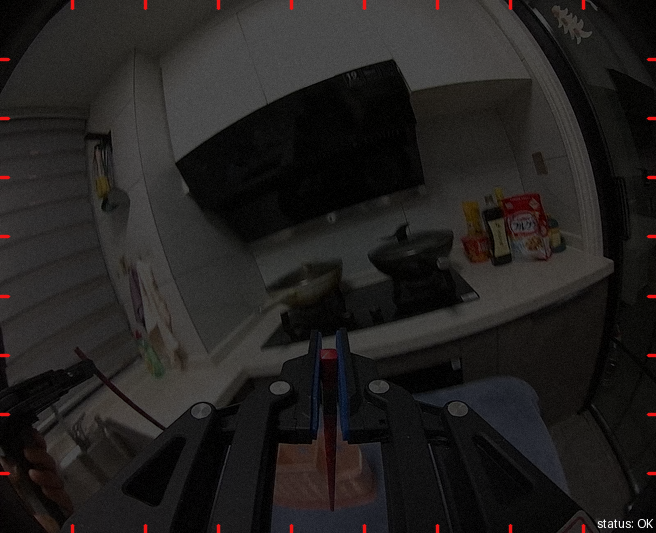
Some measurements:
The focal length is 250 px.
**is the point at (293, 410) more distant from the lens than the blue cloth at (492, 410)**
No

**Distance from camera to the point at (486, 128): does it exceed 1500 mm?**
No

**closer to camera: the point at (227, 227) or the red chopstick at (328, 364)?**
red chopstick at (328, 364)

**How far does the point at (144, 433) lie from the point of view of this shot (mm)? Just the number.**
477

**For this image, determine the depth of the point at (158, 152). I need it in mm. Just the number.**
757

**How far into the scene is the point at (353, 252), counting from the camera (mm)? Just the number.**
1211

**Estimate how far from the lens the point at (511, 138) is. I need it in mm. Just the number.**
857

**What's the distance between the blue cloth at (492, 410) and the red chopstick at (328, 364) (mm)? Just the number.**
464

